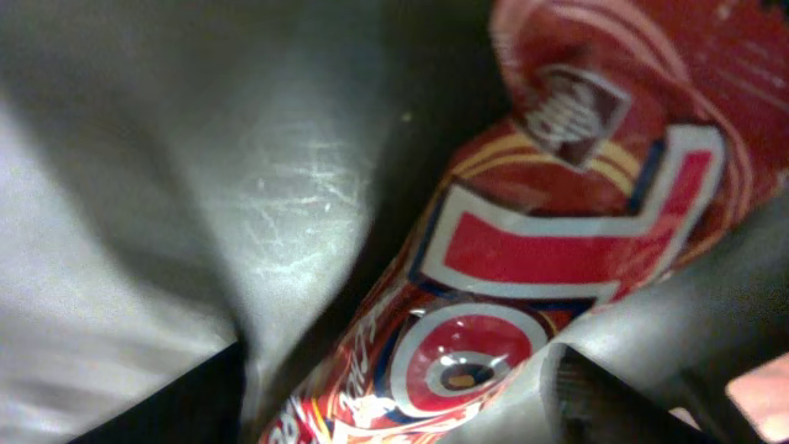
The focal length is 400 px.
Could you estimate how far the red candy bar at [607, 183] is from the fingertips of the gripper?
Close to 6.4 cm.
